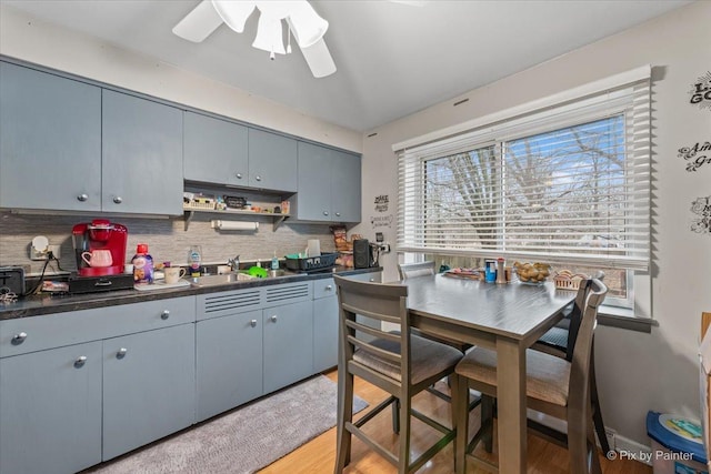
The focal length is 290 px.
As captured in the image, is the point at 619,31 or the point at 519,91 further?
the point at 519,91

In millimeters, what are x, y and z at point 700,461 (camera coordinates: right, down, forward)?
(1513, 984, 1251)

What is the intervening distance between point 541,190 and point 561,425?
1.54m

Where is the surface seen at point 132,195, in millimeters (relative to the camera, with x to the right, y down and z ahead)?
(-1464, -270, 1875)

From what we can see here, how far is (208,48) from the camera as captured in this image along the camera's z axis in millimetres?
1860

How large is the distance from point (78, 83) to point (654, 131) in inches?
131

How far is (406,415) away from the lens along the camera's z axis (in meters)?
1.19

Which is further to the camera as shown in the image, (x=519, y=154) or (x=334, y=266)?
(x=334, y=266)

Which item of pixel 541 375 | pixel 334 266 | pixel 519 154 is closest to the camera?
pixel 541 375

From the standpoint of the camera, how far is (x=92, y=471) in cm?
153

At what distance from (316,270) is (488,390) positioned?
173cm

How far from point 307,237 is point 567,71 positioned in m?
2.57

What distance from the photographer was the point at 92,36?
1748mm

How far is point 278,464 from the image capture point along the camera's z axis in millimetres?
1584

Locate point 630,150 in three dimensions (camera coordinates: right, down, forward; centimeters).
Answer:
(159, -50, 165)

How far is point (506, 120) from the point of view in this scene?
217 centimetres

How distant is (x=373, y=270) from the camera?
9.83 ft

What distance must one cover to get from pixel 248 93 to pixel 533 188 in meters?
2.39

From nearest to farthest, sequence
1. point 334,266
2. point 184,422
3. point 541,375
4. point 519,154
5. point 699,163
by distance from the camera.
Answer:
point 541,375 < point 699,163 < point 184,422 < point 519,154 < point 334,266

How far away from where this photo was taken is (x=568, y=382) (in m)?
1.17

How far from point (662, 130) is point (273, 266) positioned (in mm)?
2866

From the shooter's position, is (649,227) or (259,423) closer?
(649,227)

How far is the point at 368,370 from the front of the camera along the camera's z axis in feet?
4.42
